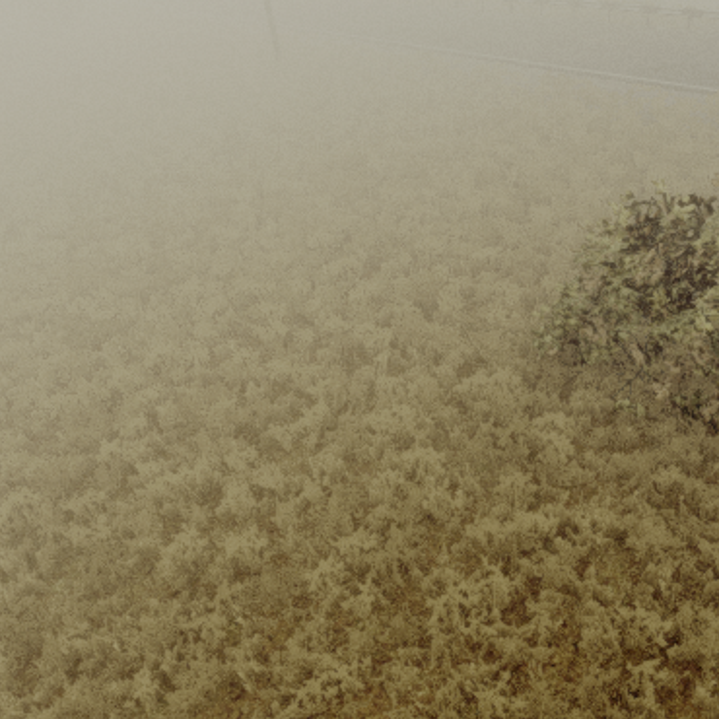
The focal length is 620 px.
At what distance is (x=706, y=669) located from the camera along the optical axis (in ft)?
20.4

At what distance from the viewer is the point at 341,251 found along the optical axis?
47.9 feet

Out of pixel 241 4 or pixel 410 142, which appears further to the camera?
pixel 241 4

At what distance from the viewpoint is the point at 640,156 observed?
15.8m

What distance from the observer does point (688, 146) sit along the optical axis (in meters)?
15.6

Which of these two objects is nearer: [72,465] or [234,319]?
[72,465]

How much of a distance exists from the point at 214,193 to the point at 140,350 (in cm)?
657

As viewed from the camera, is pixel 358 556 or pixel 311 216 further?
pixel 311 216

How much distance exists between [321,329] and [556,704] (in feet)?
25.1

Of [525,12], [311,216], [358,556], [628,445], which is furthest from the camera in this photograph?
[525,12]

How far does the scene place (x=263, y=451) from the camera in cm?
996

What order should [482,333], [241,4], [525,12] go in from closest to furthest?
[482,333] → [525,12] → [241,4]

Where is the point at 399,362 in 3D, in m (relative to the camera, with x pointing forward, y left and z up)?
(11.15, -0.76, -0.06)

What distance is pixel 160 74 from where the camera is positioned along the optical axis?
29400 mm

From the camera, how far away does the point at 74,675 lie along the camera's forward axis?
753 cm

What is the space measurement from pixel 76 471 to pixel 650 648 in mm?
8316

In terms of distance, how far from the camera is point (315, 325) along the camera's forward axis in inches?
476

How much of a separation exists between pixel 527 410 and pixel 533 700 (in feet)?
14.1

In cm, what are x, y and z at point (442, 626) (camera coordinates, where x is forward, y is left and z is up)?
(691, -96, -304)

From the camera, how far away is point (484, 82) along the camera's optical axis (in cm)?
2192

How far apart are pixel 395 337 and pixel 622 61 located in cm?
1833

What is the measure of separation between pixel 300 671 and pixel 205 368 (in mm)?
6209

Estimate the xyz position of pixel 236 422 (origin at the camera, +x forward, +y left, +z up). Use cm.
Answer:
(1002, 188, -100)
